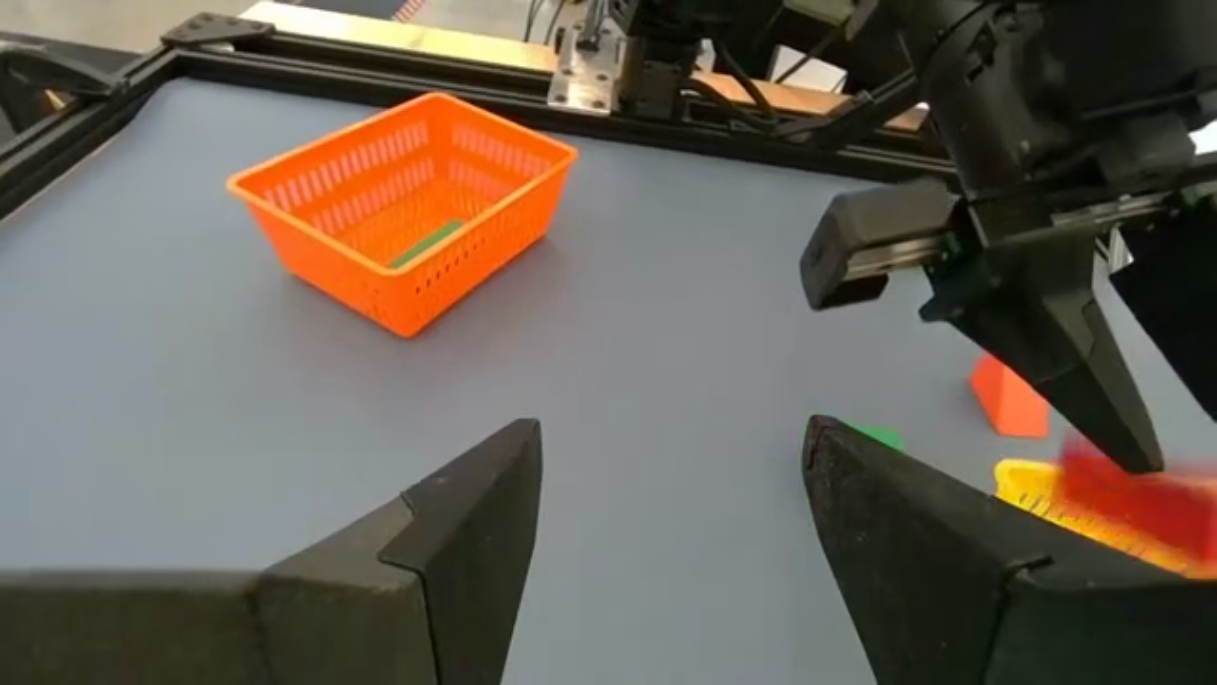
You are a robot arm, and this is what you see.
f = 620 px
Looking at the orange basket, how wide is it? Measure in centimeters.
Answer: 15.1 centimetres
